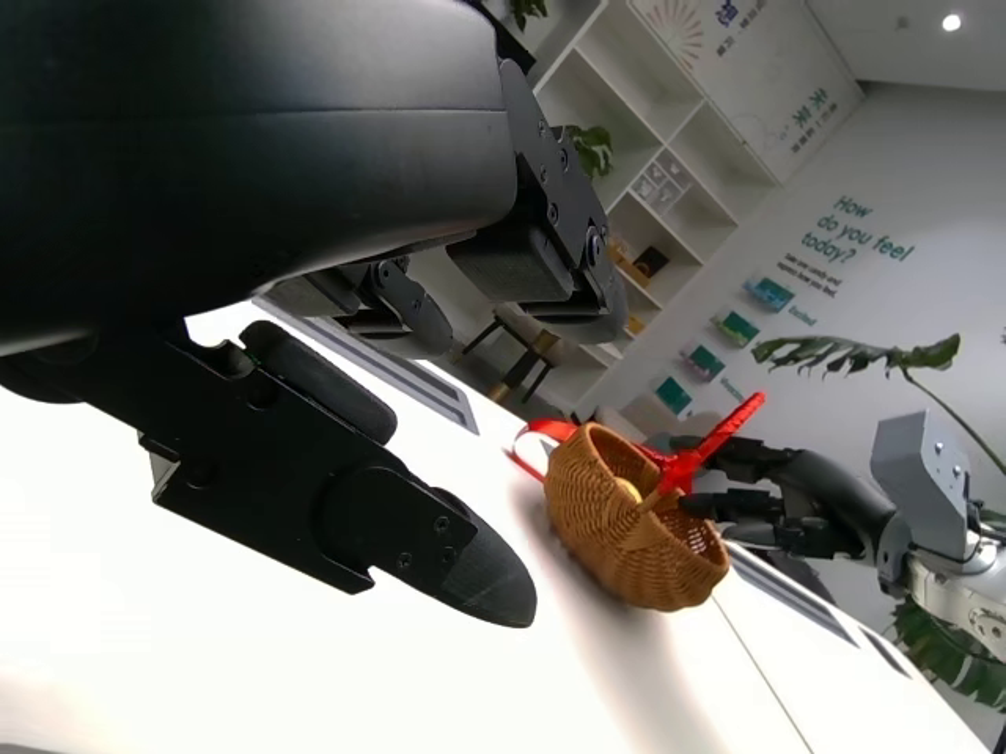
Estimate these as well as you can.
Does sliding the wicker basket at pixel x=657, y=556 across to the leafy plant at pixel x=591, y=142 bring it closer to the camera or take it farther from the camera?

Farther

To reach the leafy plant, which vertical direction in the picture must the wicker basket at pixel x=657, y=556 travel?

Up

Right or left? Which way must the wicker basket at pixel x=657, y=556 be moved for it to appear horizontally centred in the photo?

Left

